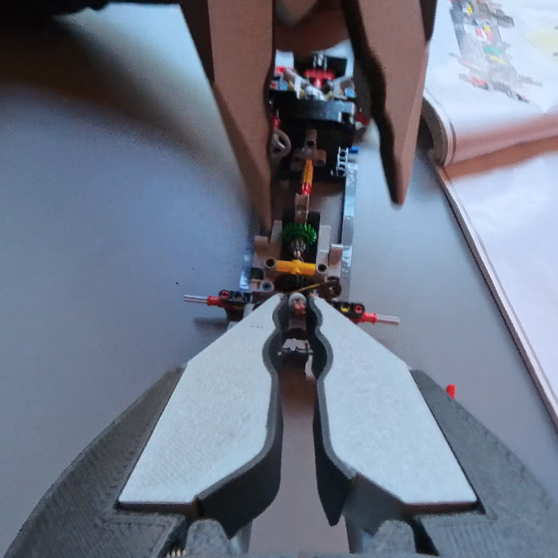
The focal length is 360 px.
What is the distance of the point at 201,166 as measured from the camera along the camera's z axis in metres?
0.297

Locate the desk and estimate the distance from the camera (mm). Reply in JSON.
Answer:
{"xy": [99, 230], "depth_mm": 275}

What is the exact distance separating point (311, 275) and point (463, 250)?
0.387ft

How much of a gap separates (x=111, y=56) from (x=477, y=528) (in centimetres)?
40.7

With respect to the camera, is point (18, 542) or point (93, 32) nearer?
point (18, 542)

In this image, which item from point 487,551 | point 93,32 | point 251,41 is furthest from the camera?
point 93,32

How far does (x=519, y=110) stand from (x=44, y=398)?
1.225ft

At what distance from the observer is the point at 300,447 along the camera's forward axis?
0.203 metres

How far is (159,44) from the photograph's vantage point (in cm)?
35.3

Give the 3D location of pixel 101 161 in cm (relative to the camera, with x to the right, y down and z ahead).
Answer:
(-13.1, -8.4, 30.1)

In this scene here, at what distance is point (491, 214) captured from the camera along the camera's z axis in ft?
0.872

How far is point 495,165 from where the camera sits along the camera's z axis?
28.4cm

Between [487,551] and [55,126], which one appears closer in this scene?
[487,551]

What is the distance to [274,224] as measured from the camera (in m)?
0.259

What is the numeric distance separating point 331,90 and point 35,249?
234 mm

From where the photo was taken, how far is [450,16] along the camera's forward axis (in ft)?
1.107

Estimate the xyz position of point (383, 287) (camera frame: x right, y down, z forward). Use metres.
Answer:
(0.074, 0.009, 0.248)

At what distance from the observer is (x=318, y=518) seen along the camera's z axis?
186mm
